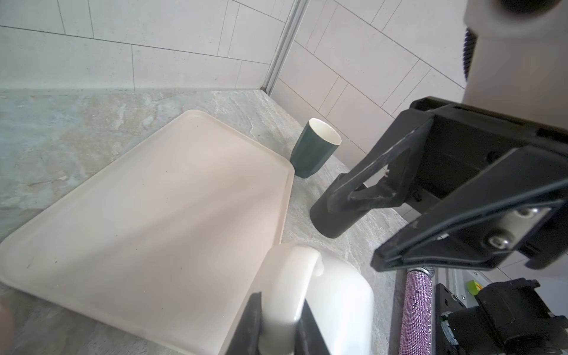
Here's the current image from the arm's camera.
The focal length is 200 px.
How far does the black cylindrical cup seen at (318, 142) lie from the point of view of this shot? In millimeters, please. The depth is 404 millimeters.
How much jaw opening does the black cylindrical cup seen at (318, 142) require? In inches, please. It's about 2.9 inches across.
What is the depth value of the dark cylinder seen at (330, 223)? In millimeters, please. Its depth is about 376 millimeters.
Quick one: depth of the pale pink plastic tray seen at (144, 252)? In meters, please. Depth: 0.236 meters.
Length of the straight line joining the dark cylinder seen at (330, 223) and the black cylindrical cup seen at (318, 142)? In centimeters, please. That's roughly 15.4 centimeters.
